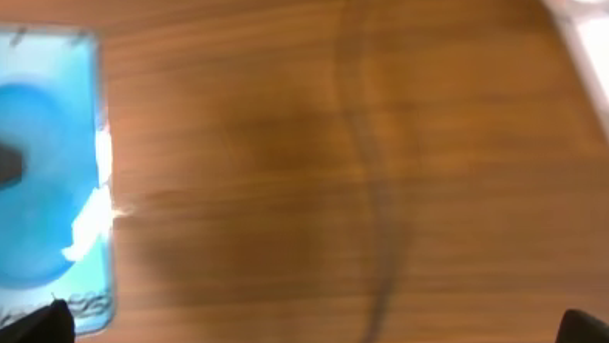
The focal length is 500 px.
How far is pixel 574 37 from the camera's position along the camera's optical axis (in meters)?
0.36

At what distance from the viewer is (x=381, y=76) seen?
1.284 ft

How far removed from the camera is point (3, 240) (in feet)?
0.72

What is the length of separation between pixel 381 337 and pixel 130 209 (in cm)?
21.6

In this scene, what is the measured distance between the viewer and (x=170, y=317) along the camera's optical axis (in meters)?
0.38

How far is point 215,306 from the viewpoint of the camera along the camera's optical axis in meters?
0.38

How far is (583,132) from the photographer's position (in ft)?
1.18

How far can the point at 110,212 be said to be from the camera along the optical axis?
0.41m

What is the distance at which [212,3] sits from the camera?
1.401 feet

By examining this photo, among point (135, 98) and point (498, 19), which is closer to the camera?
point (498, 19)

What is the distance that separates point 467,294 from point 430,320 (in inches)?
1.25

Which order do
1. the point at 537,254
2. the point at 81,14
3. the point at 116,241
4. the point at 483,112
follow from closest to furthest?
the point at 537,254 < the point at 483,112 < the point at 116,241 < the point at 81,14

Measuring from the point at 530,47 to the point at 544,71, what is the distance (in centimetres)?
2.2

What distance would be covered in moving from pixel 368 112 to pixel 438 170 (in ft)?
0.23

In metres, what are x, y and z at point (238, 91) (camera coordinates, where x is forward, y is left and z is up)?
(0.408, 0.053, 0.065)

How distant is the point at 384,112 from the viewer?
38.6cm

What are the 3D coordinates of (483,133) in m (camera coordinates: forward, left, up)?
(0.371, -0.134, 0.028)

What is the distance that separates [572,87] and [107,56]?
0.38 metres

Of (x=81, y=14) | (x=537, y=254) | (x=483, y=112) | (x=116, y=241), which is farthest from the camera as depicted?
(x=81, y=14)

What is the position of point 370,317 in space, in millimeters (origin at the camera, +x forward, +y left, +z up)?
(360, -47, -103)

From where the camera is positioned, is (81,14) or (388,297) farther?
(81,14)

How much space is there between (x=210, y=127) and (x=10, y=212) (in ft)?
0.66

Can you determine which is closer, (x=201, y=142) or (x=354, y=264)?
(x=354, y=264)
